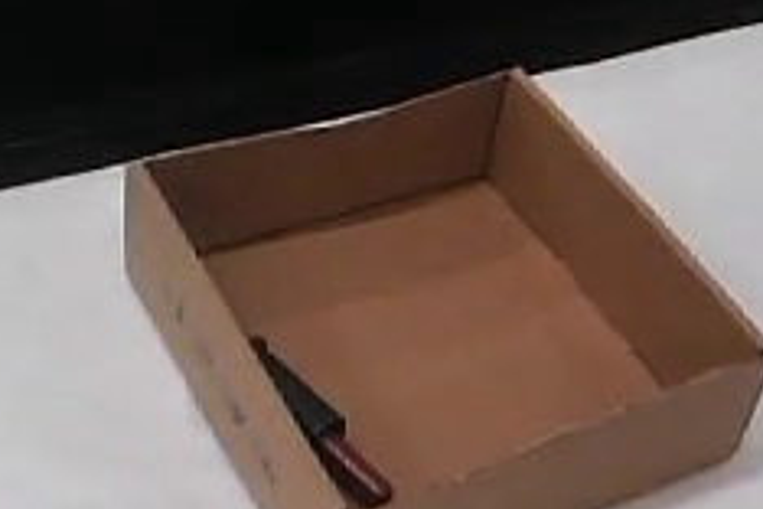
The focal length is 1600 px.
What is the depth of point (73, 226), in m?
0.543
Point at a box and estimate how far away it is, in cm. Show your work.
Pixel: (523, 347)
Edges: (200, 405), (657, 220)
Size in pixels = sqrt((657 - 200)^2 + (405 - 220)^2) = 493 px
Physical size ≈ 15.5 cm
Distance = focal length * physical size / size in pixels = 1600 * 15.5 / 493 = 50.3 cm
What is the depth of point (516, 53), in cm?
67.3
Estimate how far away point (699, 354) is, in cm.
50.4
